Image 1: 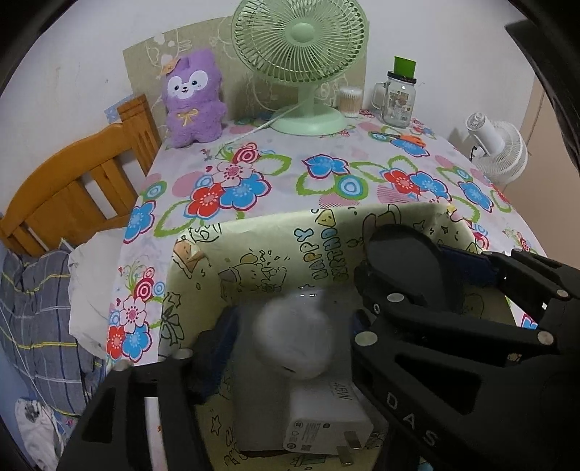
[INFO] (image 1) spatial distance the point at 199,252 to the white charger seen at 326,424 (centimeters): 12.2
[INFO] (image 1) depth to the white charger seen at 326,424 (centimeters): 9.1
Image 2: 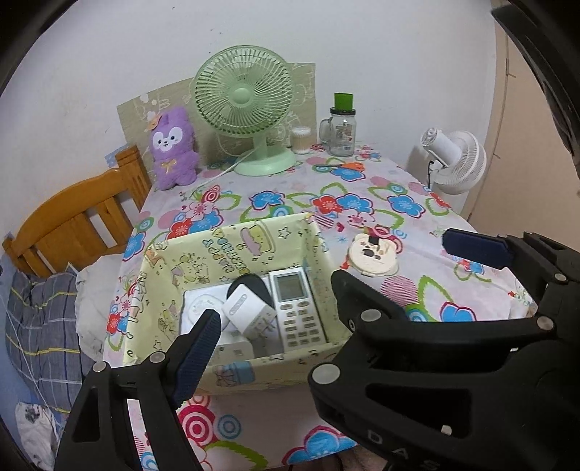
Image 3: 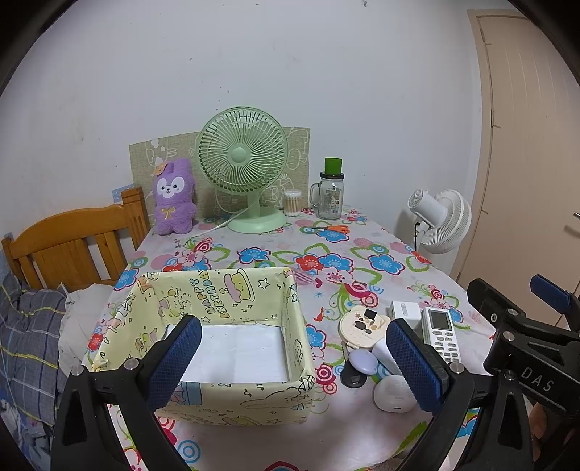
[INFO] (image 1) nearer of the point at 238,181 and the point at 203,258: point at 203,258
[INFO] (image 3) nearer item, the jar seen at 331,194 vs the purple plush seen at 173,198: purple plush
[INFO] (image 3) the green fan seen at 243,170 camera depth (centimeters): 46.6
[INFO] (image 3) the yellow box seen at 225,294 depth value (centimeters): 26.6
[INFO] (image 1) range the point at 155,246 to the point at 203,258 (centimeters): 16.3
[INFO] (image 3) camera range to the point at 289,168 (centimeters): 69.9
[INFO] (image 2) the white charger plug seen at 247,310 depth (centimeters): 21.4
